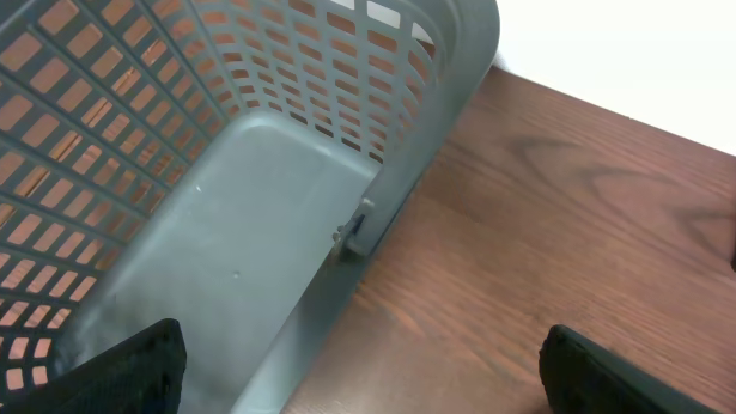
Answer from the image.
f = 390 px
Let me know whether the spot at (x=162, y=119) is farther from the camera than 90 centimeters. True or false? False
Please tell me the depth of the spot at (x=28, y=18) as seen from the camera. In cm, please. 25.4
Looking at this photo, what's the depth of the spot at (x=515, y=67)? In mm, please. 509
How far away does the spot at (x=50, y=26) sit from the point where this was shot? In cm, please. 26.5
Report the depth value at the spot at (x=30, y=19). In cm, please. 25.4
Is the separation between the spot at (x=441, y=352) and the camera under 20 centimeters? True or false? False
